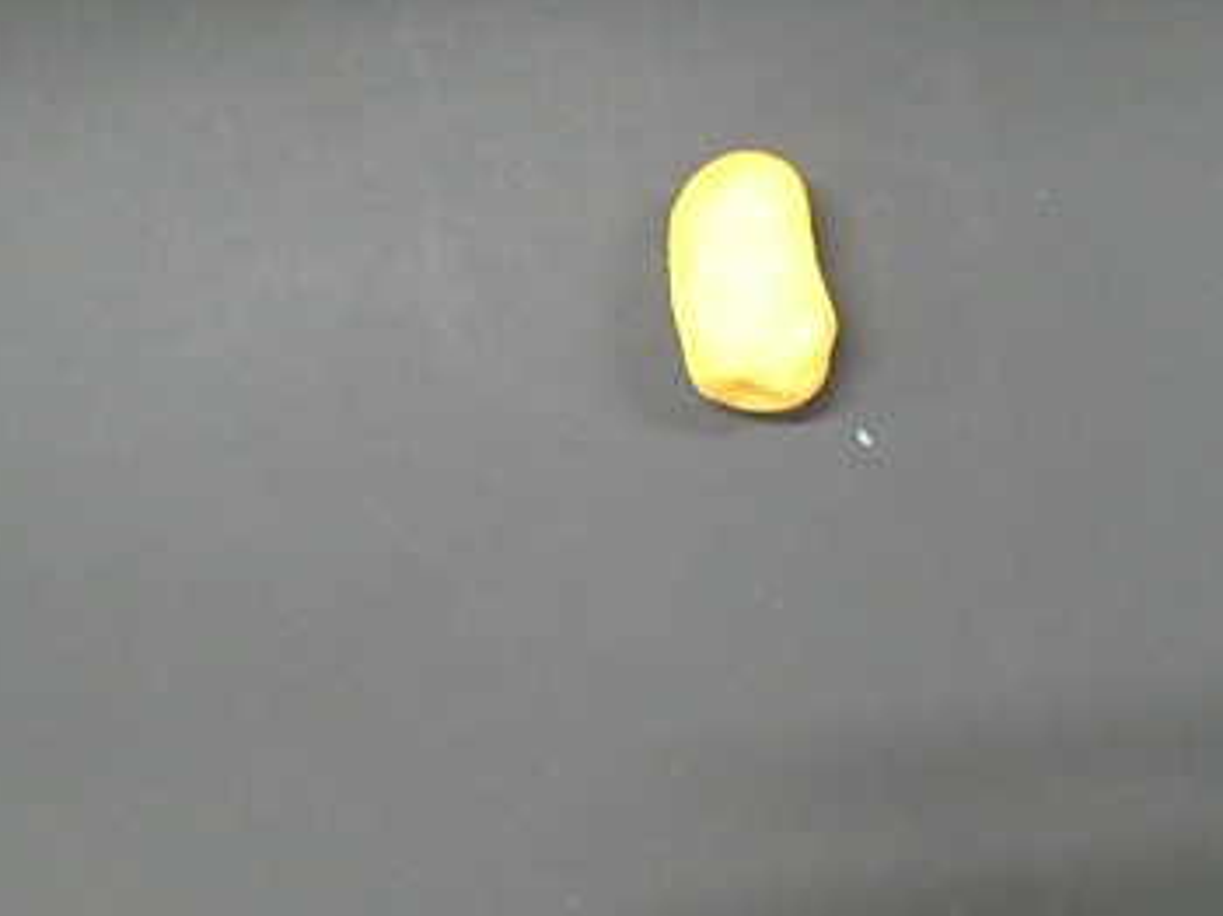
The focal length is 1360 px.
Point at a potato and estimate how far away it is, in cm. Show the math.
Location: (749, 295)
Edge pixels: (719, 159), (777, 411)
Size in pixels = sqrt((777 - 719)^2 + (411 - 159)^2) = 259 px
Physical size: about 9.2 cm
Distance from the camera = focal length * physical size / size in pixels = 1360 * 9.2 / 259 = 48.3 cm
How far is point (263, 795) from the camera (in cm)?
56.4
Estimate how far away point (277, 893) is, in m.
0.57
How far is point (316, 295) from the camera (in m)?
0.53
